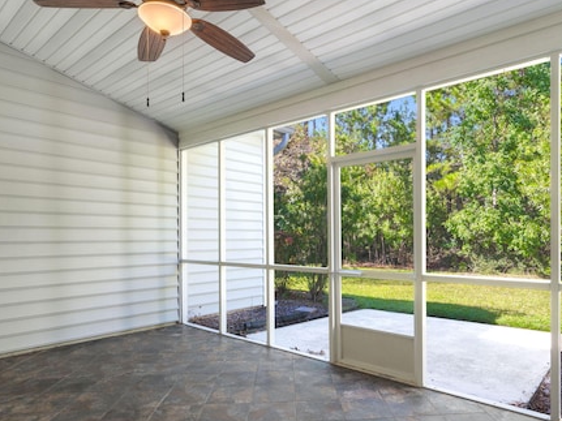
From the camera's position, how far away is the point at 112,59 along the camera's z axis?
14.7 feet

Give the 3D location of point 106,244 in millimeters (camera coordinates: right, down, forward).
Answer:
(-2294, 471, 5279)

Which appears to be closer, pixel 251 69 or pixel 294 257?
pixel 251 69

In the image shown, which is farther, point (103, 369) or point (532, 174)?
point (532, 174)

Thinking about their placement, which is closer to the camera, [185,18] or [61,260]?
[185,18]

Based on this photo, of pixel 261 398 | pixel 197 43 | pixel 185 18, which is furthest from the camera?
pixel 197 43

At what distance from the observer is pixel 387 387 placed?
10.4 feet

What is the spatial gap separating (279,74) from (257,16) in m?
0.85

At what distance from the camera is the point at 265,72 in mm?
4059

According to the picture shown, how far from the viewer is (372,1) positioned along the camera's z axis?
113 inches

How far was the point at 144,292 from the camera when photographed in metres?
5.57

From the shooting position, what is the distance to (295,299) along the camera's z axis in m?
5.74

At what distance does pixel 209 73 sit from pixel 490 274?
4.60 m

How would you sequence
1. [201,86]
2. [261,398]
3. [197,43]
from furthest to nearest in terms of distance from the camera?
[201,86], [197,43], [261,398]

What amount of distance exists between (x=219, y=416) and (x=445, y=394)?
1.86 metres

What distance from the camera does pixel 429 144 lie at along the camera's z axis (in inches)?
187

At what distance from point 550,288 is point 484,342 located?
8.63 ft

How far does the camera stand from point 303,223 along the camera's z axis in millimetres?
5044

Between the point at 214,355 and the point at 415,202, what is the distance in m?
2.80

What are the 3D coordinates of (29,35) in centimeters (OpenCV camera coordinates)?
(-263, -184, 443)

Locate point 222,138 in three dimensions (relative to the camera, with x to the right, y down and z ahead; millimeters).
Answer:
(-773, -974, 5368)

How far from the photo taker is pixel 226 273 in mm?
5807

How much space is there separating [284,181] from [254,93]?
4.78 feet
